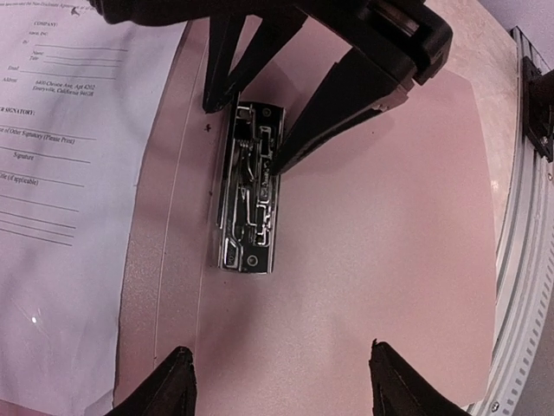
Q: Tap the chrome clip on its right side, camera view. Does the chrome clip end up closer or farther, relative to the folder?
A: Farther
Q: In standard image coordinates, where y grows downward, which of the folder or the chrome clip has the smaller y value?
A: The chrome clip
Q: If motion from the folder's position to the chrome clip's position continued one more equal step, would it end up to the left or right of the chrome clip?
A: Left
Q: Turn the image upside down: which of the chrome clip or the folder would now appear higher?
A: The folder
